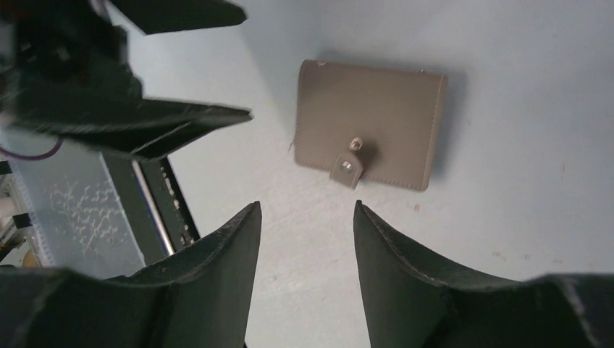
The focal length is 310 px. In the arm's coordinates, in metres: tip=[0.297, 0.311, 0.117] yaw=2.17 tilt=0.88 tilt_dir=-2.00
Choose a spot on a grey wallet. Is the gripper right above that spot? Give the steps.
Grey wallet: at (369, 108)
Going straight down, the gripper lands at: (369, 180)
Error right in the picture ≈ -0.002 m
Error up in the picture ≈ 0.050 m
Picture right, in the arm's axes = (cos(yaw), sin(yaw)) = (cos(2.17), sin(2.17)) = (-0.564, 0.826)
Picture up, in the arm's axes = (-sin(yaw), cos(yaw)) = (-0.826, -0.564)
Move = error right · picture right + error up · picture up = -0.002 · (-0.564, 0.826) + 0.050 · (-0.826, -0.564) = (-0.040, -0.030) m
New position = tip + move = (0.297, 0.311) + (-0.040, -0.030) = (0.257, 0.281) m
Length of the move = √((-0.040)² + (-0.030)²) = 0.050 m
Lined up (within 0.02 m)? 0.050 ≥ 0.02, so no
